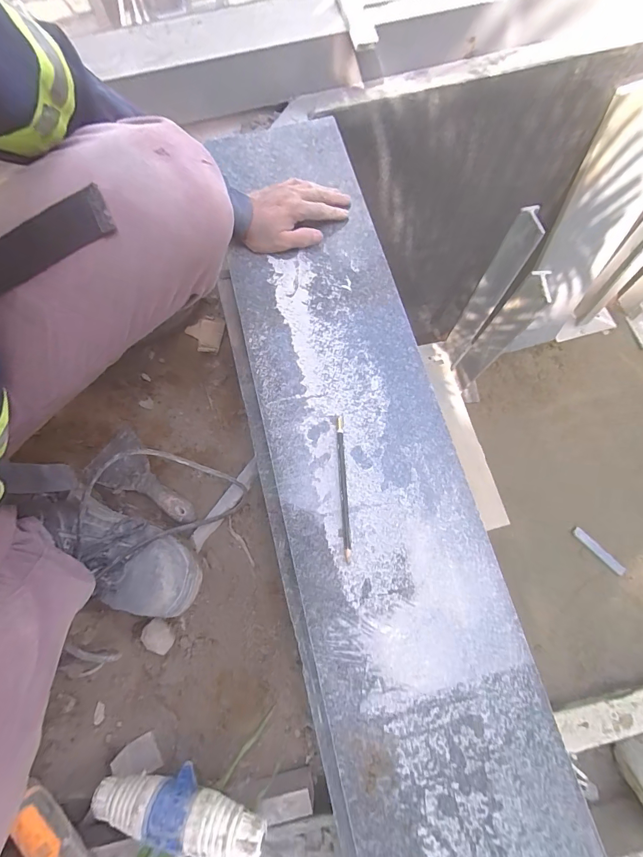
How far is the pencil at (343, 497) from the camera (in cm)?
40.8
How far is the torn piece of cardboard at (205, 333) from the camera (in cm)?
65.1
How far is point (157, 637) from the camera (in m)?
0.482
